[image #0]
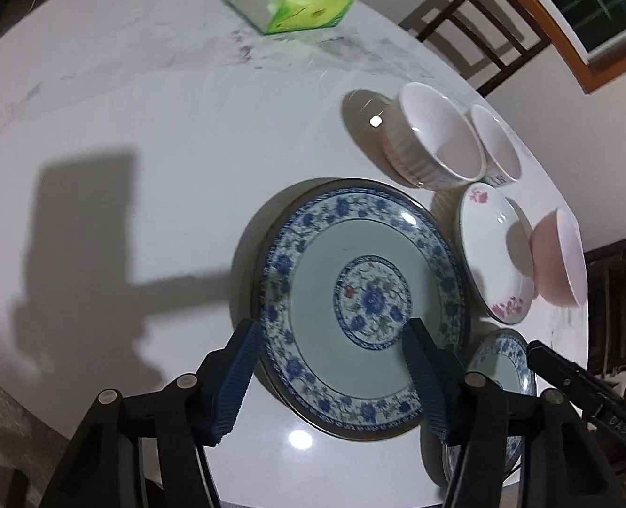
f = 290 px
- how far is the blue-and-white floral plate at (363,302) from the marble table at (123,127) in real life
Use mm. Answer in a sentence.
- From the marble table at (123,127) to the blue-and-white floral plate at (363,302) it is 228 millimetres.
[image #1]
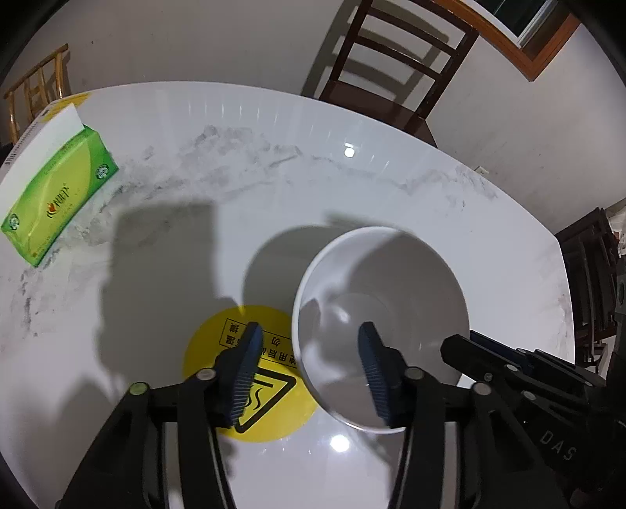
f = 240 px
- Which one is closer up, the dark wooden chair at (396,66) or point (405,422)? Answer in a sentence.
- Looking at the dark wooden chair at (396,66) and point (405,422), the camera sits closer to point (405,422).
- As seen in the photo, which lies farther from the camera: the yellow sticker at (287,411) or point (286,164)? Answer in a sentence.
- Comparing point (286,164) and the yellow sticker at (287,411), the more distant object is point (286,164).
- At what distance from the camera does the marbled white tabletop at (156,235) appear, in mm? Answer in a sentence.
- The marbled white tabletop at (156,235) sits 161 millimetres from the camera.
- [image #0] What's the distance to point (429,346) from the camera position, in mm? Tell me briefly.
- Point (429,346) has a depth from the camera of 88 millimetres.
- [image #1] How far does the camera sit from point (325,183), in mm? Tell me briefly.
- The camera's distance to point (325,183) comes out to 217 millimetres.
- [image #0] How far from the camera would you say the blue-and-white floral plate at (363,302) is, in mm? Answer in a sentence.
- The depth at the blue-and-white floral plate at (363,302) is 210 millimetres.
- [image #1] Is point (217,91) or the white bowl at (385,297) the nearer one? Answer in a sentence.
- Point (217,91) and the white bowl at (385,297) differ in depth, and the closer of them is the white bowl at (385,297).
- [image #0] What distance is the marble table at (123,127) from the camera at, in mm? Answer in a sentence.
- The photo places the marble table at (123,127) at a depth of 171 millimetres.
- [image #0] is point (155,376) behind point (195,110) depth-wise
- No
